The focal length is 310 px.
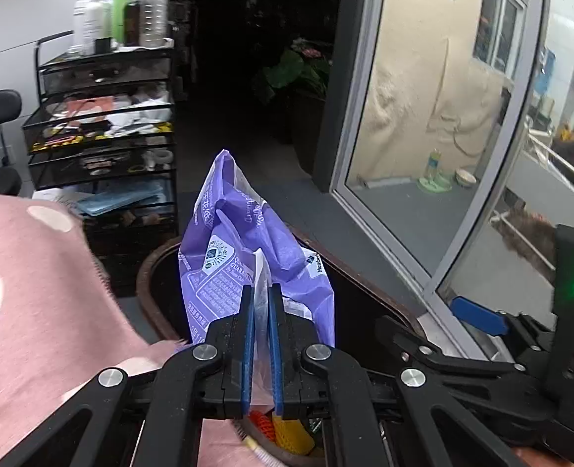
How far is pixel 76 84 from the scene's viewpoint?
516 mm

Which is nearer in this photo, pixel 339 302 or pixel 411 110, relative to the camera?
pixel 339 302

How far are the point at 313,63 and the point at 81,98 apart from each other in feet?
6.08

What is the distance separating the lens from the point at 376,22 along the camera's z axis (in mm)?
1116

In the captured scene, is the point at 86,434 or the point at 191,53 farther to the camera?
the point at 191,53

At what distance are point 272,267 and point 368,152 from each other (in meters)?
1.61

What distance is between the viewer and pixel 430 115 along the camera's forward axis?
164.2cm

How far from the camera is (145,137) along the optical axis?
1.745 ft

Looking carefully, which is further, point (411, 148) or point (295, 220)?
point (411, 148)

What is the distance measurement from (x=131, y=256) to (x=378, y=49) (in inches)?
53.51

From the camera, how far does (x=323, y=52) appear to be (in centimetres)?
202.8

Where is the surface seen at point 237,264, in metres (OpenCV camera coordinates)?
(-0.022, 0.014, 0.139)

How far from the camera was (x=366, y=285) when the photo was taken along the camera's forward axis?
1.102 feet

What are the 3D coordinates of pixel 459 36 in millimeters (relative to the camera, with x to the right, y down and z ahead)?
(1092, -1172, 1354)

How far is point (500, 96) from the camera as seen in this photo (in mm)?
1842

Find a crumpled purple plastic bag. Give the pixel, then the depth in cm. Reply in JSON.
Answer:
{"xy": [246, 260], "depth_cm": 14.0}

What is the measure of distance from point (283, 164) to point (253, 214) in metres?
1.91

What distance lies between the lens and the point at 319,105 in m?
1.74
